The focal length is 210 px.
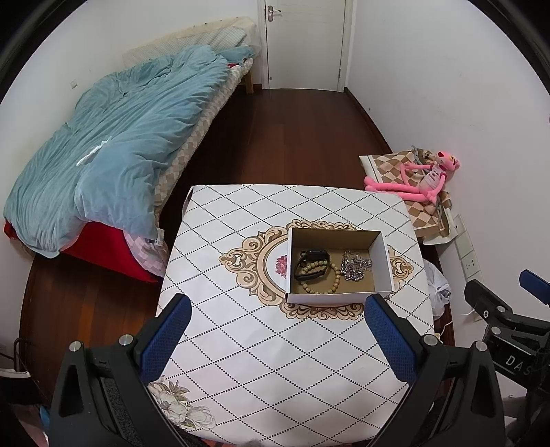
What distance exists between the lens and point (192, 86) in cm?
72.0

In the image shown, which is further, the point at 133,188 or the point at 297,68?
the point at 297,68

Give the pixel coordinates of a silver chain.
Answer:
[356, 266]

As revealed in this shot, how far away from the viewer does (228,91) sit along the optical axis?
1029 millimetres

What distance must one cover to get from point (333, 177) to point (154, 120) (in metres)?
0.98

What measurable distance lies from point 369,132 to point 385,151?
30.1cm

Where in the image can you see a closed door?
(304,41)

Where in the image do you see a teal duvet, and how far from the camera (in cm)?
[120,148], 41.0 cm

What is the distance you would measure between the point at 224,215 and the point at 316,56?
7.295 ft

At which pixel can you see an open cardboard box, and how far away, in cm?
(382,261), 35.1 cm

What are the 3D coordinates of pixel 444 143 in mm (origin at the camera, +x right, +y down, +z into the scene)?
(769, -411, 669)

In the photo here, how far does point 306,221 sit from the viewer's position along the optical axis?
1.521 ft

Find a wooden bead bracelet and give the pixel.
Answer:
(325, 284)

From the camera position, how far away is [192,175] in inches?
47.16

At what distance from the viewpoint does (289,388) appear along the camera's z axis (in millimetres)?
283

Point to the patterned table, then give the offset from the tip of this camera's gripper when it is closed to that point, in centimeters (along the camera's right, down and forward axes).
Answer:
[261, 344], offset (-2.5, 15.6, 19.7)

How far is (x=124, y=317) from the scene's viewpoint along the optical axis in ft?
2.39

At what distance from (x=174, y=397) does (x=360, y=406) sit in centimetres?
33.1

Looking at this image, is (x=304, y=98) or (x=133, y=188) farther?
(x=304, y=98)

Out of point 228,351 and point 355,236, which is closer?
point 228,351

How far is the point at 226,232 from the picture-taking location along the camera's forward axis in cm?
45.1

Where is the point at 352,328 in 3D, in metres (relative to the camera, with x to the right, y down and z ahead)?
(0.137, 0.171, 0.337)

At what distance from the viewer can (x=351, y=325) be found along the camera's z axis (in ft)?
1.11
